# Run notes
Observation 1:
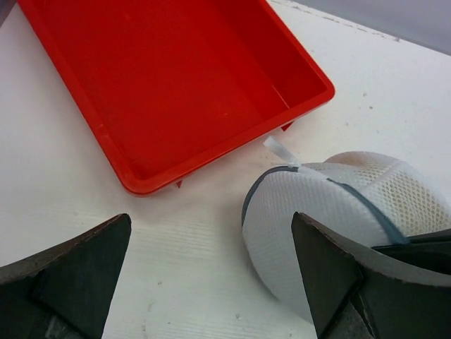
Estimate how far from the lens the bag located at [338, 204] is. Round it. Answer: 19 centimetres
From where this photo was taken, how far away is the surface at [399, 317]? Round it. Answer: 6 centimetres
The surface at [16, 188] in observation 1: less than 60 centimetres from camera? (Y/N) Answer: Y
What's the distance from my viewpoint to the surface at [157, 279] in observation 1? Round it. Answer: 29 centimetres
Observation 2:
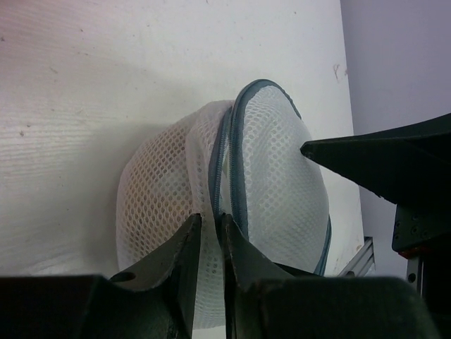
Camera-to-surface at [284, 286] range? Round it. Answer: 3 centimetres
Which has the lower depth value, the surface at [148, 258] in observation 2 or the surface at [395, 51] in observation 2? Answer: The surface at [148, 258] in observation 2
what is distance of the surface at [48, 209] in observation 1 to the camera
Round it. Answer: 29 centimetres
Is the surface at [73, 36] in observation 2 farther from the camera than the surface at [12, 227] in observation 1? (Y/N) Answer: N
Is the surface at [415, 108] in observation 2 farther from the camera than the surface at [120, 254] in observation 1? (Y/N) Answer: Y
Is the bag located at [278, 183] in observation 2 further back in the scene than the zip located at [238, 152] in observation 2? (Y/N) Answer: Y
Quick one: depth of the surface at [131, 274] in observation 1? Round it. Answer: 29 centimetres
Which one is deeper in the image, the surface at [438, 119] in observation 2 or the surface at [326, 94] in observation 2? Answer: The surface at [326, 94] in observation 2
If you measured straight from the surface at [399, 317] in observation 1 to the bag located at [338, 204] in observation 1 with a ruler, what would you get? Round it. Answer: 13 centimetres
